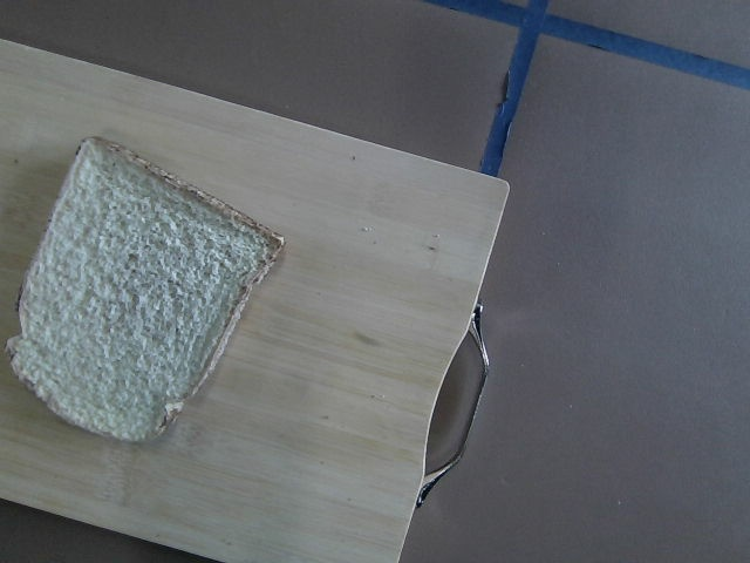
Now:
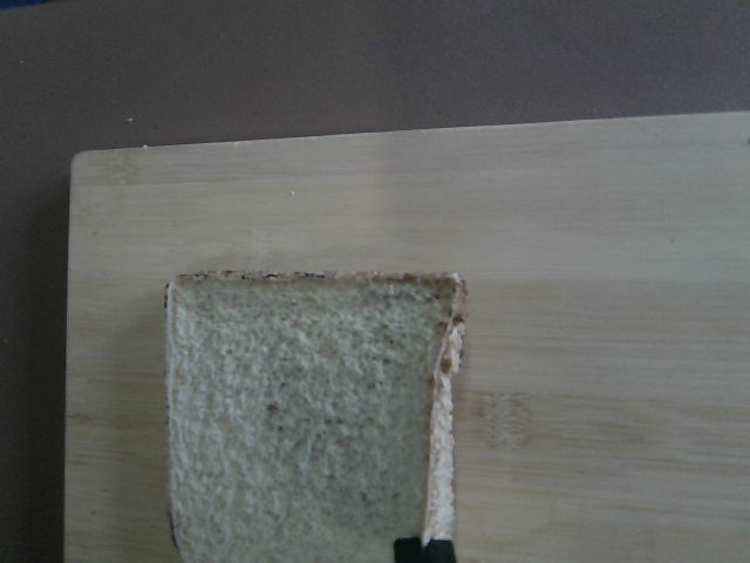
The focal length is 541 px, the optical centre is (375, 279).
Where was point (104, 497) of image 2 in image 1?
out of view
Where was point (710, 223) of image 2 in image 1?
[322, 205]
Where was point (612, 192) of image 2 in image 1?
[273, 170]
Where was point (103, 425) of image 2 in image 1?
out of view
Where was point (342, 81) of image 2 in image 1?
[130, 35]
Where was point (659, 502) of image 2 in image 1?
[249, 356]
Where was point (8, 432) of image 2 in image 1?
out of view
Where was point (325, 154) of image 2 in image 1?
[100, 85]
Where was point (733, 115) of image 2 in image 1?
[354, 144]
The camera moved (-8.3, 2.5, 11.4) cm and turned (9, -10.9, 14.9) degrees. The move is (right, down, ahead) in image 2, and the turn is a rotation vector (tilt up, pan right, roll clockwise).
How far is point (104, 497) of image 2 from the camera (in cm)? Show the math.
In image 1: out of view, so can't triangulate
Depth ≈ 20.4 cm
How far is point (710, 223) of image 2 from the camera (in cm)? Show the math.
In image 1: (322, 205)
Lens distortion: small
Without the rotation = (322, 205) rotated by (-9, 10.9, -14.9) degrees = (418, 292)
Shift in x = 418 − 710 = -292 px
Pixels from centre = 418 − 375 = 43 px
Depth = (focal length × move right − pixels from centre × move ahead) / shift = (541 × (-8.3) − 43 × 11.4) / (-292) = (-4490.3 − 490.2) / (-292) = -4980.5 / (-292) = 17.1 cm
